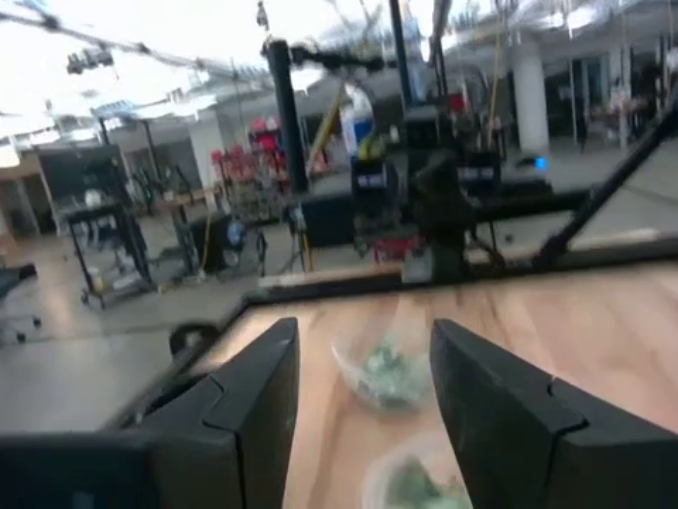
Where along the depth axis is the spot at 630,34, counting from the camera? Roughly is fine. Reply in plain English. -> 339 cm, roughly.
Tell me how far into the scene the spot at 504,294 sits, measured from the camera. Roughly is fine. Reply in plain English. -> Somewhere near 50 cm.
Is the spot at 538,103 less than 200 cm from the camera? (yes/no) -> no
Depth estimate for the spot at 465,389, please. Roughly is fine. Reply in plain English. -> Roughly 9 cm.
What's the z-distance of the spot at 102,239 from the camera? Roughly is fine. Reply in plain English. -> I'd say 356 cm.
